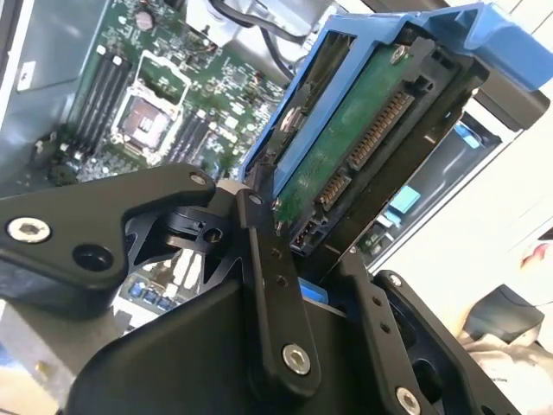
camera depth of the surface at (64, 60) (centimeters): 38
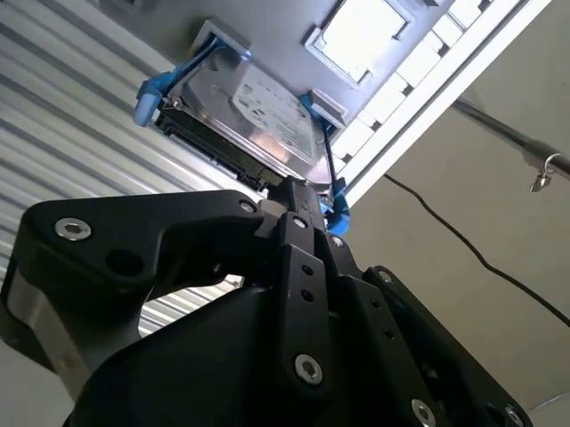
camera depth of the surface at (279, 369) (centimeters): 6
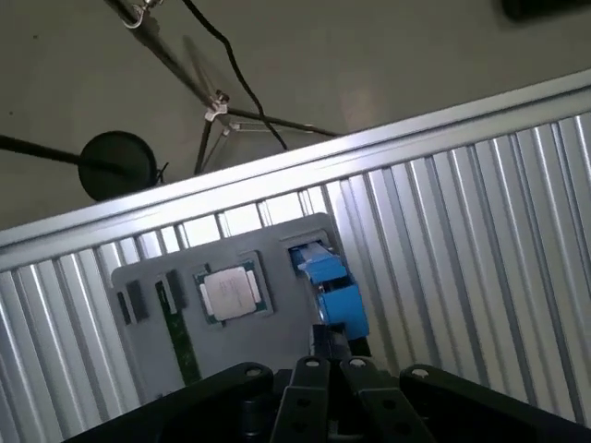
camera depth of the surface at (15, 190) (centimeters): 114
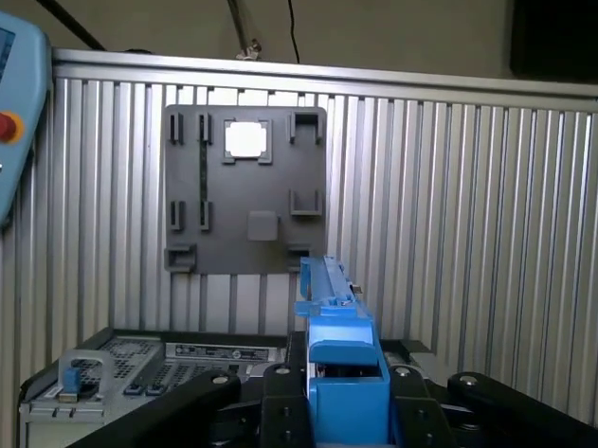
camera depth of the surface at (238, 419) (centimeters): 10
